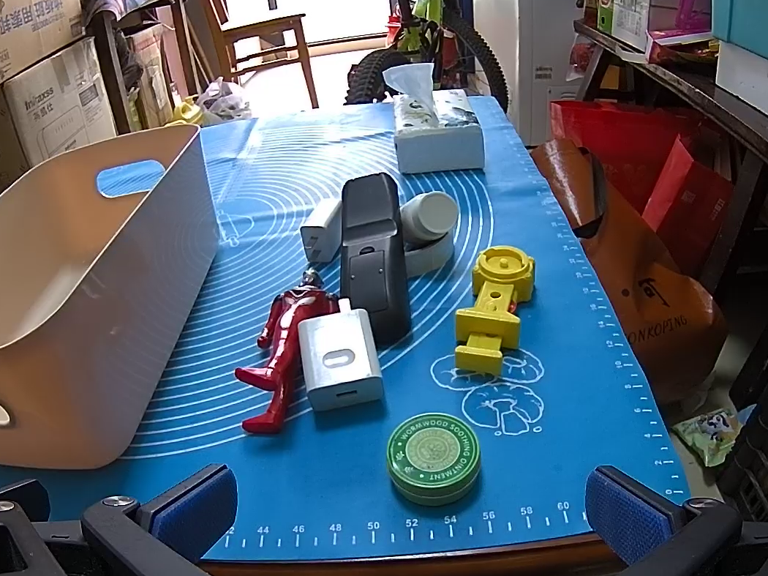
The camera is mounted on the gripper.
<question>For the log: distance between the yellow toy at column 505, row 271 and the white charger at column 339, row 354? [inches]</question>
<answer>5.4 inches</answer>
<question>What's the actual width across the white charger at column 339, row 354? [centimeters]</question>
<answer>4.5 centimeters</answer>
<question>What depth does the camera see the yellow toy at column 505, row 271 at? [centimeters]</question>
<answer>38.3 centimeters</answer>
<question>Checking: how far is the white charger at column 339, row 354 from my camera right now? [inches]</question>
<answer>12.7 inches</answer>
